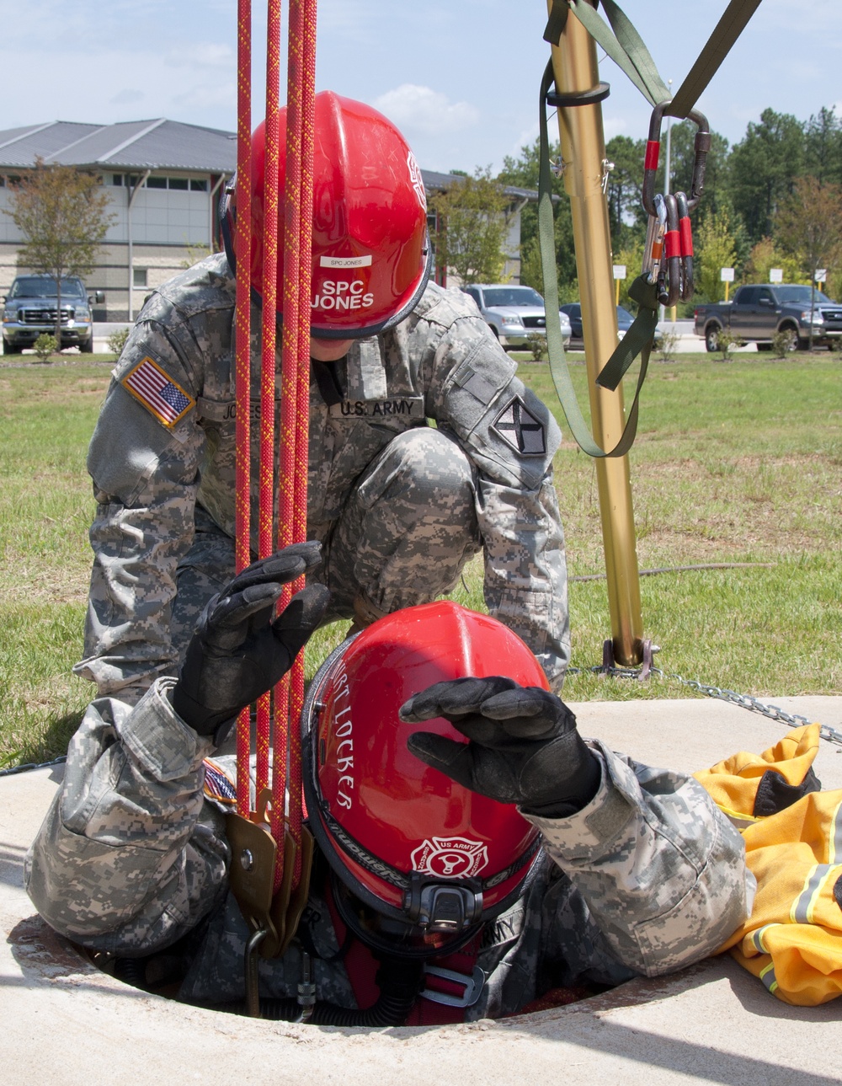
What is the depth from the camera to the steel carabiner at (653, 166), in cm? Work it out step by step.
Edges: (668, 104), (651, 216)
Actual size across the line of sight ≈ 24.7 cm
Apparent size = √((668 − 651)² + (216 − 104)²) = 113 px
Focal length ≈ 1180 px
Distance from the camera = focal length × actual size ÷ apparent size = 1180 × 24.7 ÷ 113 = 257.9 cm
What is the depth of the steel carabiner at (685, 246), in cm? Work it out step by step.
Edges: (683, 192), (689, 300)
Actual size across the line of sight ≈ 24.3 cm
Apparent size = √((689 − 683)² + (300 − 192)²) = 108 px
Distance from the camera = focal length × actual size ÷ apparent size = 1180 × 24.3 ÷ 108 = 265.5 cm
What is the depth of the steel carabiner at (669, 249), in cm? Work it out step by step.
Edges: (669, 194), (669, 306)
Actual size across the line of sight ≈ 25.2 cm
Apparent size = 306 − 194 = 112 px
Distance from the camera = focal length × actual size ÷ apparent size = 1180 × 25.2 ÷ 112 = 265.5 cm
